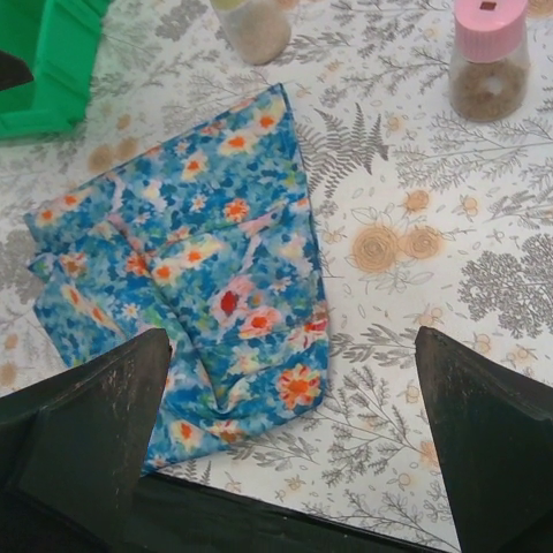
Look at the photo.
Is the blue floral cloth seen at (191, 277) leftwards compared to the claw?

yes

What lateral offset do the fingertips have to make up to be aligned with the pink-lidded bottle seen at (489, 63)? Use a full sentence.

The horizontal offset in the image from the tool tip to the pink-lidded bottle seen at (489, 63) is 14.1 centimeters right.

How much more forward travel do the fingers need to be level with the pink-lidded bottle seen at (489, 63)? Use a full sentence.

Along the tool axis, the pink-lidded bottle seen at (489, 63) sits beyond the tool tip by 25.1 centimeters.

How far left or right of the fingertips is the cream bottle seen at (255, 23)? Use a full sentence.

To be in line with the cream bottle seen at (255, 23), the fingertips should slide 4.0 centimeters left.

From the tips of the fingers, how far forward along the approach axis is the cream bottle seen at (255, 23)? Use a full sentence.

The along-axis distance from the fingertips to the cream bottle seen at (255, 23) works out to 40.1 centimeters.

